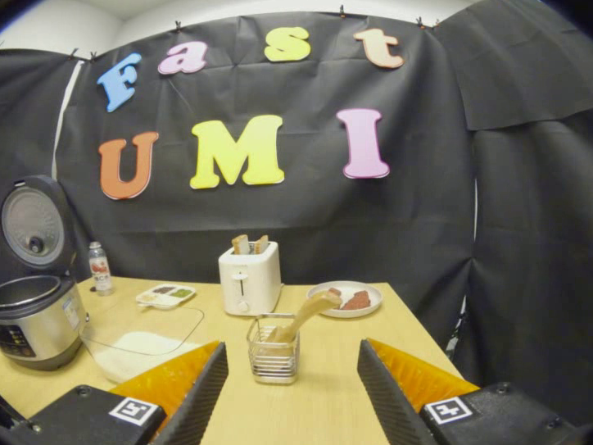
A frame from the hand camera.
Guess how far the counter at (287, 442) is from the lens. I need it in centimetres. The camera is 21.3 centimetres from the counter at (287, 442).
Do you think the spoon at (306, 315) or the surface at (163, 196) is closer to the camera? Going with the spoon at (306, 315).
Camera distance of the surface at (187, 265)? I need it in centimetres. Maybe 92.9 centimetres.
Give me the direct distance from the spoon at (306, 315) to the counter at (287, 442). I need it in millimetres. 203 millimetres or so.
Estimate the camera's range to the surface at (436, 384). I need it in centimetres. Roughly 8.2 centimetres from the viewpoint.
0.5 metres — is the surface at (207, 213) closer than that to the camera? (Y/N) N.
